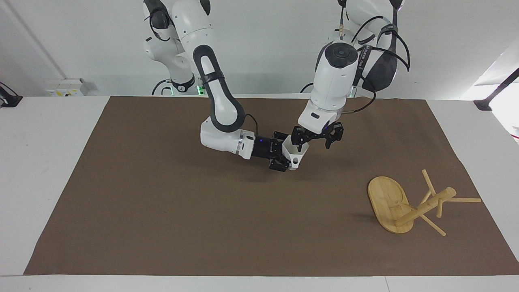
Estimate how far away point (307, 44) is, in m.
1.689
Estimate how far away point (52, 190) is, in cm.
93.1
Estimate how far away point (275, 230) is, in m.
0.865
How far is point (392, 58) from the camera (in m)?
0.562
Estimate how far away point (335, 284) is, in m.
0.772
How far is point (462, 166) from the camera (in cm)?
103.6
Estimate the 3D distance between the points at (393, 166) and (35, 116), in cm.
159.2
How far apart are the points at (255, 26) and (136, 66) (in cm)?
90.0
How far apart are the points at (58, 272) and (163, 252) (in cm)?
31.3
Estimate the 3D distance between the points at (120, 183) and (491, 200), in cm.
142.3
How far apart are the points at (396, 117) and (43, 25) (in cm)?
209.2
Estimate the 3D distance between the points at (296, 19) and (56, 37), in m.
1.536
